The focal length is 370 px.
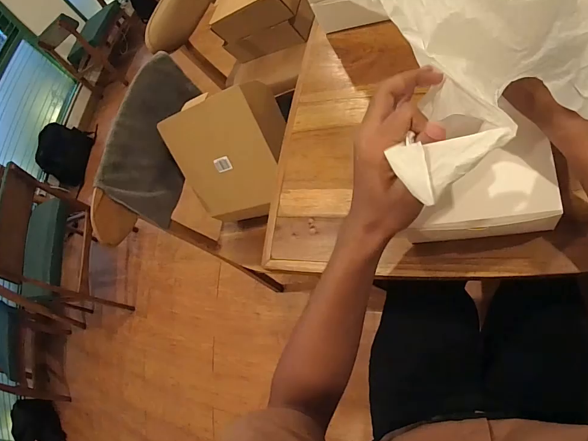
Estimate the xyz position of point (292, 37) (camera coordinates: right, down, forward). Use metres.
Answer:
(-0.028, -0.510, 0.969)

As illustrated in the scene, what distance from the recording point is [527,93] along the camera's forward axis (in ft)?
0.819

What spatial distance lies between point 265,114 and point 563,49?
58.9 centimetres

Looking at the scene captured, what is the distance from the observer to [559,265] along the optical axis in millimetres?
315

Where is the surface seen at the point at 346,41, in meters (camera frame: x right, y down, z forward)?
(0.076, -0.293, 0.561)

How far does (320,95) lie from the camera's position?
54.7 centimetres

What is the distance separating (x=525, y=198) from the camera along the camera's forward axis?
0.291m

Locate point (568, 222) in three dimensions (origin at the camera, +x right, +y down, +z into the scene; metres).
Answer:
(0.288, 0.010, 0.318)

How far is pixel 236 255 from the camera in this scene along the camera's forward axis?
3.261 feet

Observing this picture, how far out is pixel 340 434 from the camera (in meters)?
1.128

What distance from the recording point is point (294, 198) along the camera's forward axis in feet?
1.651

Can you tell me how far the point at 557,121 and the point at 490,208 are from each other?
0.103 metres

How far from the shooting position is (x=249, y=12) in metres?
0.923

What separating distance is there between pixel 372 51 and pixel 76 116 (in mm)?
3007

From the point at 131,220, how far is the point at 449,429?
0.713 m

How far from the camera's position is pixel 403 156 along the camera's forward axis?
24.2 centimetres
